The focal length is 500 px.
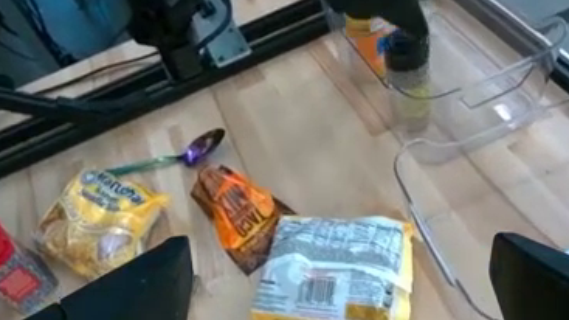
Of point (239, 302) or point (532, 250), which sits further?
point (239, 302)

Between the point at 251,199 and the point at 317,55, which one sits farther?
the point at 317,55

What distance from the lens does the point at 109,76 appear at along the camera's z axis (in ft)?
2.462

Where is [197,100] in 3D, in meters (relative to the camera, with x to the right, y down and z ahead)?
(-0.113, -0.078, 0.675)

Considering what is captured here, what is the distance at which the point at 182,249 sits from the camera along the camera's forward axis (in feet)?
0.328

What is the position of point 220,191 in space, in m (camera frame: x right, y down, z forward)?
(-0.064, 0.033, 0.523)

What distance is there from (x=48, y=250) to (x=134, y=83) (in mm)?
266

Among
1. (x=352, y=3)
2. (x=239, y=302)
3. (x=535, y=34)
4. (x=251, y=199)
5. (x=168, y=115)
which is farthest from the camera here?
(x=168, y=115)

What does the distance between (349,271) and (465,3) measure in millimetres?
427

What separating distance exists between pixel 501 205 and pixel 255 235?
0.784 feet

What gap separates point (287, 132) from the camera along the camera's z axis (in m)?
0.597

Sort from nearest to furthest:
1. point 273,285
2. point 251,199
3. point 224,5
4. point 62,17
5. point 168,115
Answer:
point 273,285 → point 251,199 → point 168,115 → point 224,5 → point 62,17

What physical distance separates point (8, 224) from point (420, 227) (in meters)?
0.478

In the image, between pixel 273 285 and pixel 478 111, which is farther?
pixel 478 111

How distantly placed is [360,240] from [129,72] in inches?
18.40

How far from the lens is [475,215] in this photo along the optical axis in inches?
18.37

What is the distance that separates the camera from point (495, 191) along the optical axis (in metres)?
0.477

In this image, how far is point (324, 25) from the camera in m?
0.692

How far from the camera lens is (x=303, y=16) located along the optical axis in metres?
0.717

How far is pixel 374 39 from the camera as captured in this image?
56.4 centimetres

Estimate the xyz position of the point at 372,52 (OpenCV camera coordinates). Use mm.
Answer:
(101, -122, 576)

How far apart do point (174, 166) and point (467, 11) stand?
426 mm

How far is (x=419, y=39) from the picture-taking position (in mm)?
438
